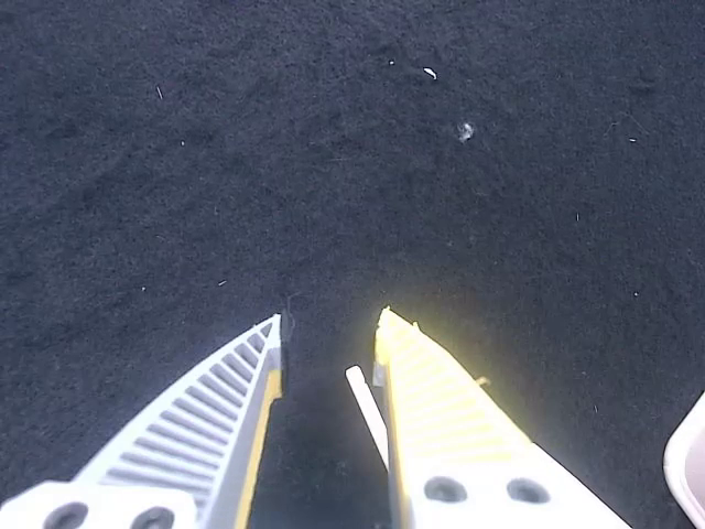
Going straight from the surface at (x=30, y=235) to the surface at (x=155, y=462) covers 11.9 centimetres.
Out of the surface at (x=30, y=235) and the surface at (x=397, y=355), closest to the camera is the surface at (x=397, y=355).
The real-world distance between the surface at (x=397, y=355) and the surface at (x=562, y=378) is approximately 12.5 centimetres.
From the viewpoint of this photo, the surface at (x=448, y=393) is 10.4 centimetres away.
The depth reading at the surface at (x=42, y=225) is 17.1 centimetres.
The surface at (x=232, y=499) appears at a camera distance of 8.6 centimetres.
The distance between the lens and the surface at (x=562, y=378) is 21.2 centimetres.
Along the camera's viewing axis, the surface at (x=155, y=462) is 8.5 centimetres out.
